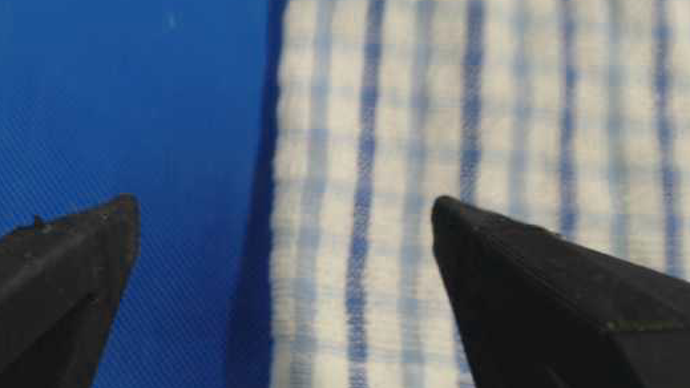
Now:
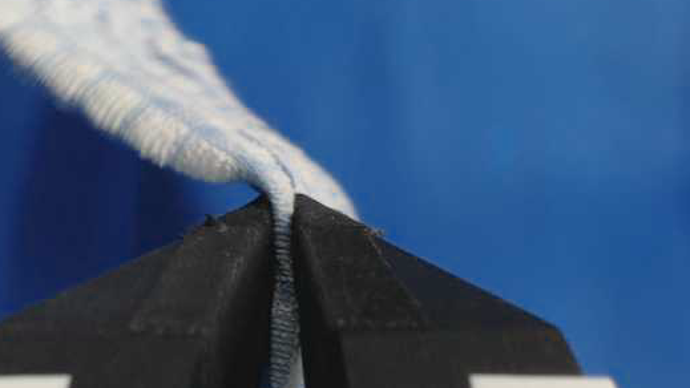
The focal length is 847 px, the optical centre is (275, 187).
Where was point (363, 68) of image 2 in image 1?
out of view
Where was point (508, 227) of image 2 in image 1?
out of view
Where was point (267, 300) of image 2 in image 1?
on the gripper
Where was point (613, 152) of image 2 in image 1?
out of view
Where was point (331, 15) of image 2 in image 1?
out of view
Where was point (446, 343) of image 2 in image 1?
on the gripper
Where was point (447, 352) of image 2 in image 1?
on the gripper
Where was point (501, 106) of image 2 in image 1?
out of view
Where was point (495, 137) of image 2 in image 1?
out of view
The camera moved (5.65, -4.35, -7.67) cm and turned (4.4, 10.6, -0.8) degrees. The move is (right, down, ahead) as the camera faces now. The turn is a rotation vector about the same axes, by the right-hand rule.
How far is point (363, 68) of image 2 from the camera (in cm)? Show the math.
Match in image 1: out of view, so can't triangulate
Estimated depth ≈ 35.1 cm
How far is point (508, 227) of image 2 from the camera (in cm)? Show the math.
Match in image 1: out of view, so can't triangulate
Estimated depth ≈ 34.9 cm
